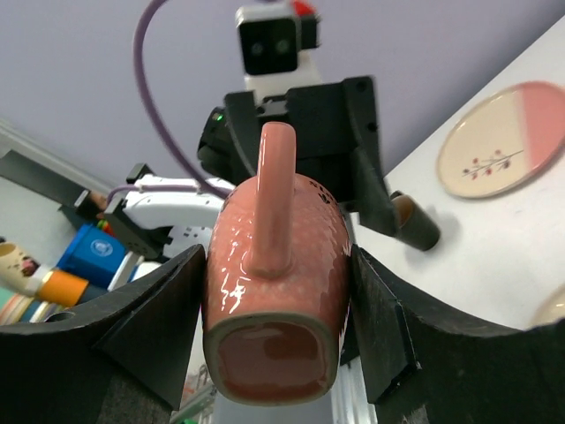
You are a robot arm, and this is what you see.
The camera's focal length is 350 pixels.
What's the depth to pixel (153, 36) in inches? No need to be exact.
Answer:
25 inches
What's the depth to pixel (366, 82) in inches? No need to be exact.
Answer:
9 inches
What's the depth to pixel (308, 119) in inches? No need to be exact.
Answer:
9 inches
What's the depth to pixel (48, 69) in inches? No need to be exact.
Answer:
26 inches
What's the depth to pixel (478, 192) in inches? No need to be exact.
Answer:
20 inches
